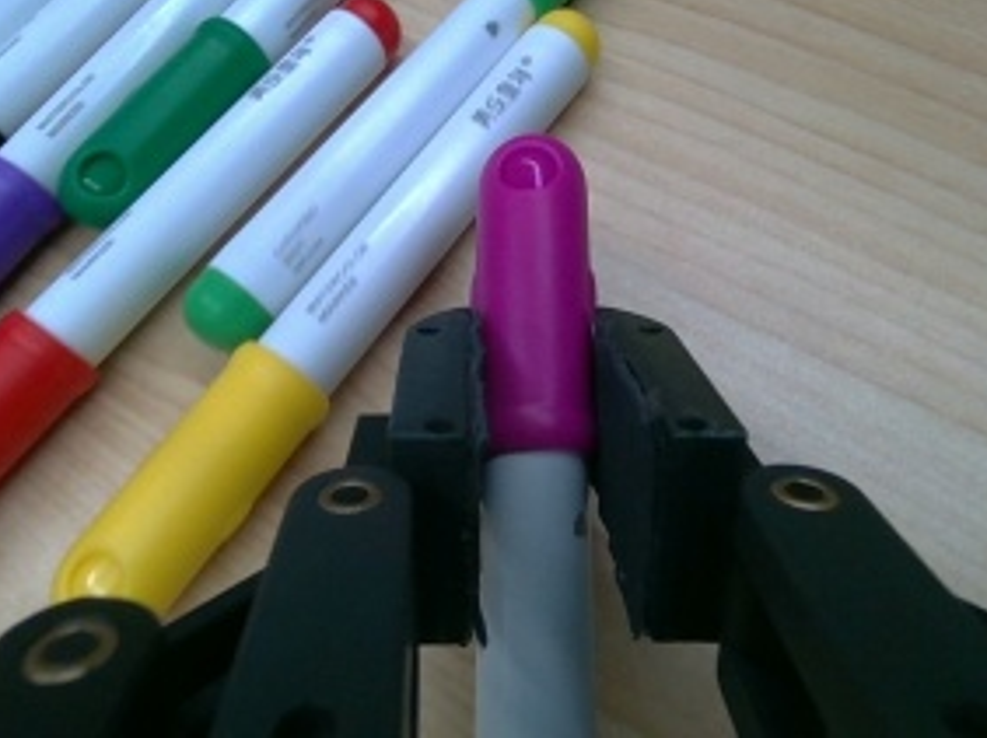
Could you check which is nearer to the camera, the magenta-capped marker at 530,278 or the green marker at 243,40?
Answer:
magenta-capped marker
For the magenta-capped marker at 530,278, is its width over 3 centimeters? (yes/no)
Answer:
no
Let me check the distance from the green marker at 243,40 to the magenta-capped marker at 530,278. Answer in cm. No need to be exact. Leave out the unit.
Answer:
9
